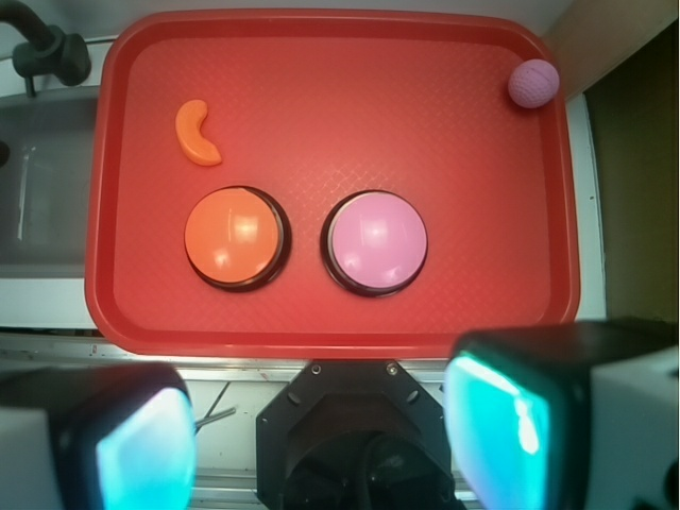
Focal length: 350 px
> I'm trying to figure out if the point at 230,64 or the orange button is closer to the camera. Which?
The closer one is the orange button.
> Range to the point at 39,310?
29.2 centimetres or so.
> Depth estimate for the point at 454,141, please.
It's roughly 30.8 centimetres from the lens.
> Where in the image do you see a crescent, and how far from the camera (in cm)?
197,134, 29.1 centimetres
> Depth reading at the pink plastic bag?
I can't tell, because I don't see any pink plastic bag.
